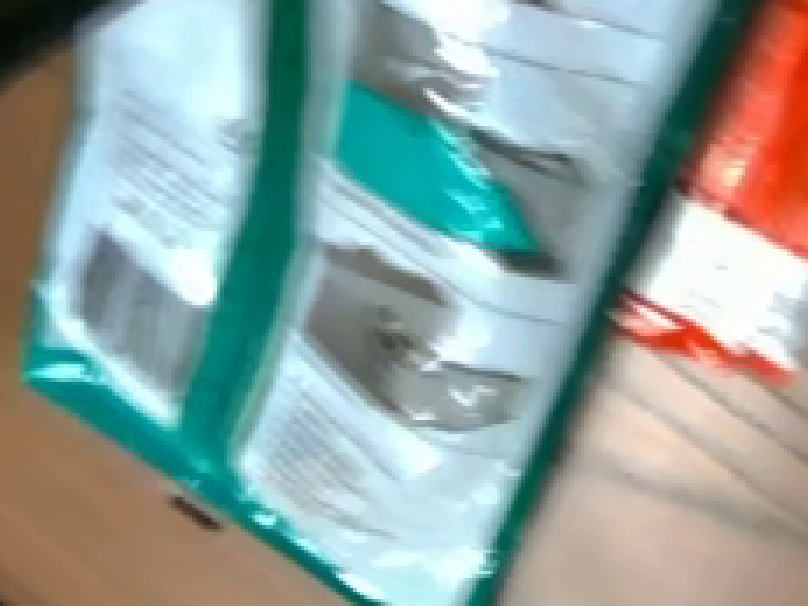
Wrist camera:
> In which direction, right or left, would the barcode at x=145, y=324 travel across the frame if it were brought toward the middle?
Right
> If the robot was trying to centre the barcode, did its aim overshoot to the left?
No
